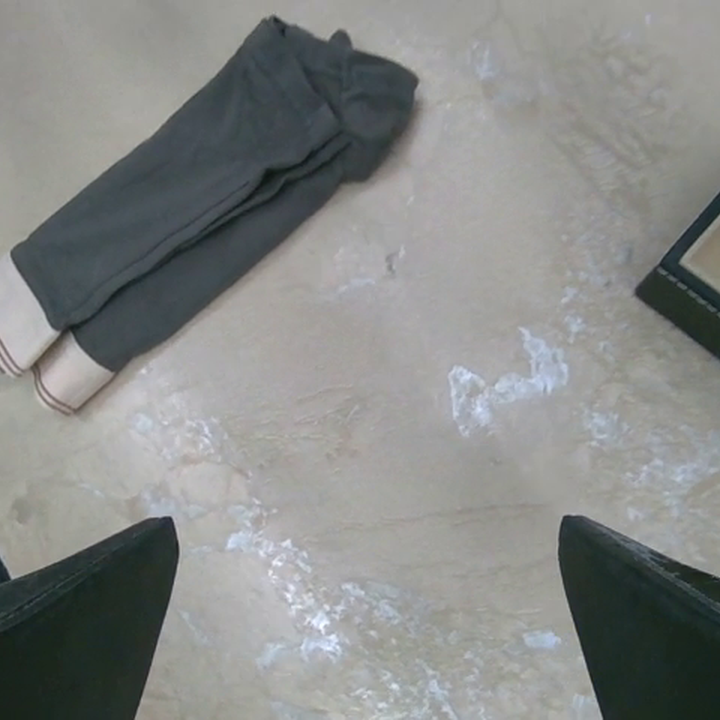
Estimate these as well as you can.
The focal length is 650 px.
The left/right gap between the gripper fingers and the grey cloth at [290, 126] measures 0.04 m left.
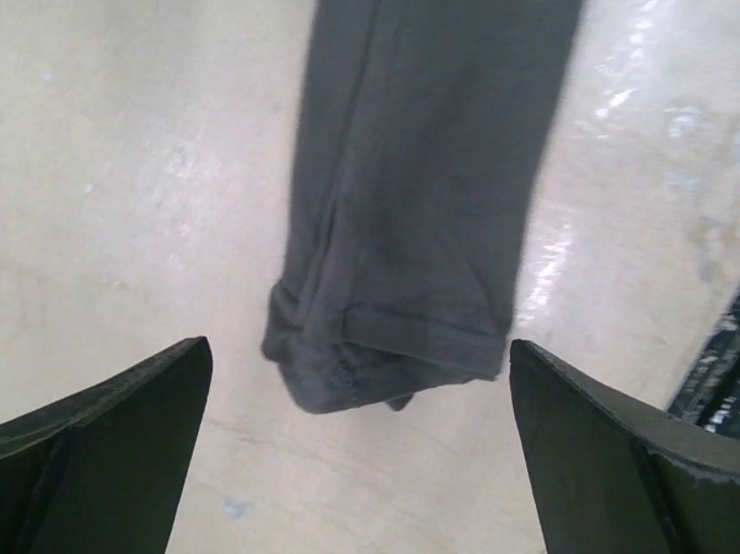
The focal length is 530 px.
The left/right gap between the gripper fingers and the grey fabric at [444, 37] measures 0.03 m right.
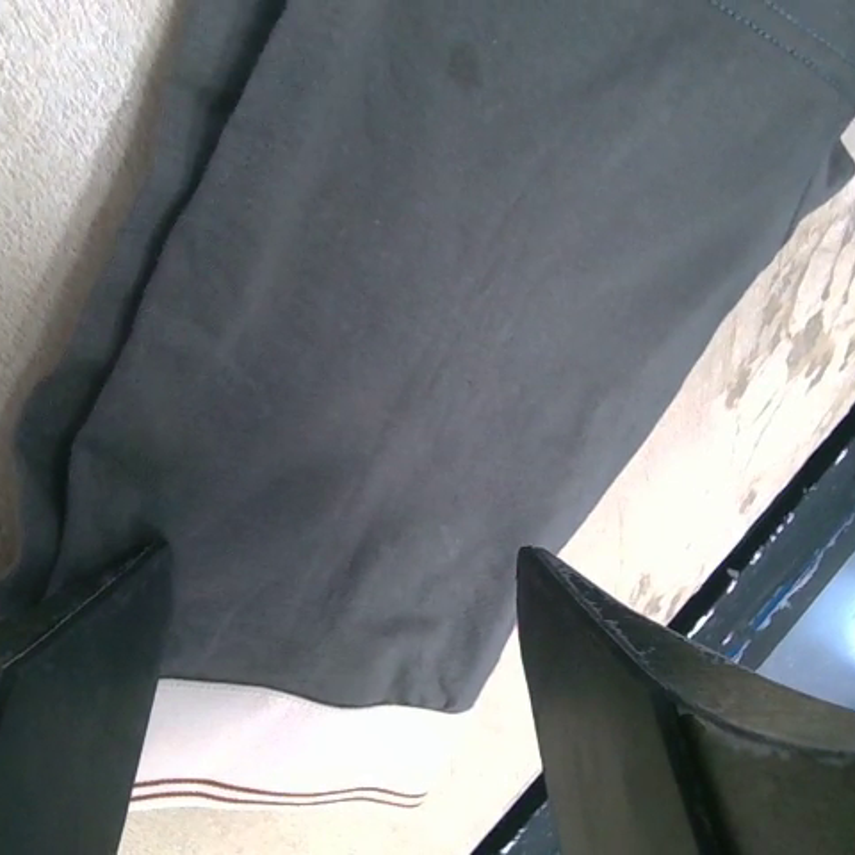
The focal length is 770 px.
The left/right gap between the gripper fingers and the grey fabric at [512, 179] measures 0.03 m right.
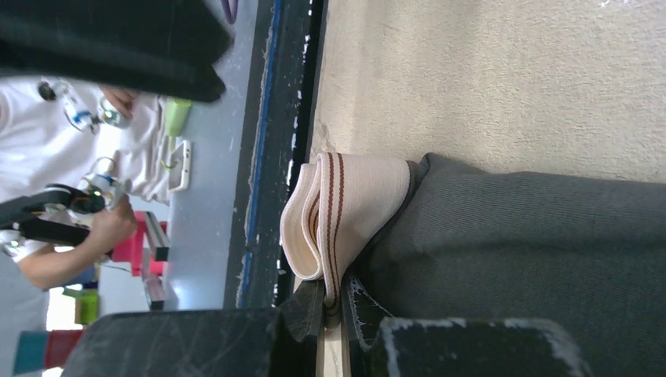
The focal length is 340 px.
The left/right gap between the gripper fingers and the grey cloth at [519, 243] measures 0.05 m right.
